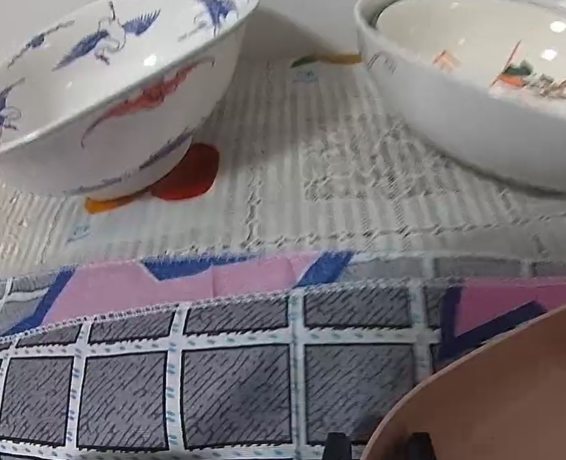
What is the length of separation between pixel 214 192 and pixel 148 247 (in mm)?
43

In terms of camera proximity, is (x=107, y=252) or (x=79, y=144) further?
(x=107, y=252)

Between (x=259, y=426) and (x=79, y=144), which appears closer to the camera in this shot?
(x=259, y=426)

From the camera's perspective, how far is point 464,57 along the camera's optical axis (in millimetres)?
258

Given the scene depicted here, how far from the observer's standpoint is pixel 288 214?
0.654 ft

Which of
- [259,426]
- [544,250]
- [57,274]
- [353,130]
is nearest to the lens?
[259,426]

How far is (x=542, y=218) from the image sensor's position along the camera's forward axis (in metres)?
0.178

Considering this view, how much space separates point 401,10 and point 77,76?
0.213 m

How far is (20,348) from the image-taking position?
15.6cm

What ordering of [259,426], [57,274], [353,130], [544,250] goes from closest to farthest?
[259,426], [544,250], [57,274], [353,130]

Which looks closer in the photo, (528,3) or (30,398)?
(30,398)

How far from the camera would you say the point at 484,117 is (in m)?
0.148

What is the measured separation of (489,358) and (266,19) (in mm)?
277

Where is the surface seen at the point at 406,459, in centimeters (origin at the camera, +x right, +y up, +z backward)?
(2.9, -5.5, -8.9)

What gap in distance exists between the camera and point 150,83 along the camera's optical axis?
0.153 meters

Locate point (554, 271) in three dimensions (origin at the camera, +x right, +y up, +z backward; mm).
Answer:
(110, -12, -149)

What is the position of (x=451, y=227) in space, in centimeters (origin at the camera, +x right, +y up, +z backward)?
(7.5, 0.3, -18.3)

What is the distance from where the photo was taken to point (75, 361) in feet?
0.482

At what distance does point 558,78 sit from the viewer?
0.793 ft

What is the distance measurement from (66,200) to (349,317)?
19.5cm

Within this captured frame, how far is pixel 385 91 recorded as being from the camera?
0.640 feet

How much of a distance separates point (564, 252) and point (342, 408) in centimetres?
11.7

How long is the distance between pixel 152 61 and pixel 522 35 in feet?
0.827
